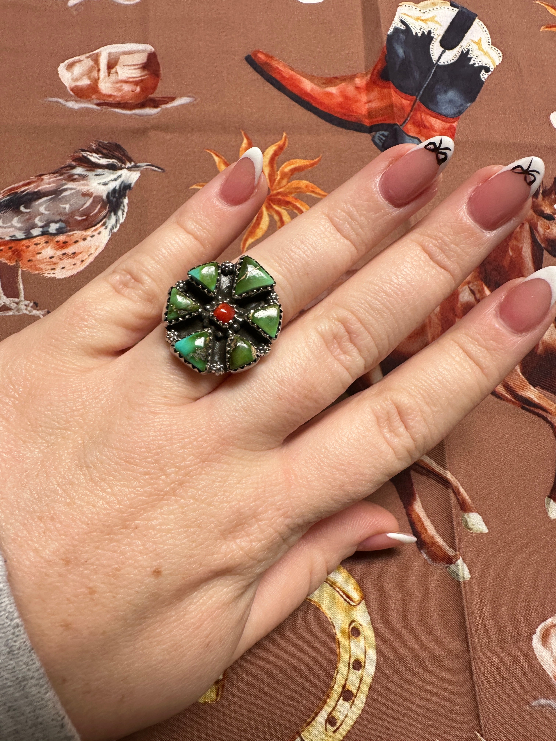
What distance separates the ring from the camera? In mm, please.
170 millimeters.

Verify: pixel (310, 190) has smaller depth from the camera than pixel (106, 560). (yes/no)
No.

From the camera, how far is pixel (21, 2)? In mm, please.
235 millimeters.

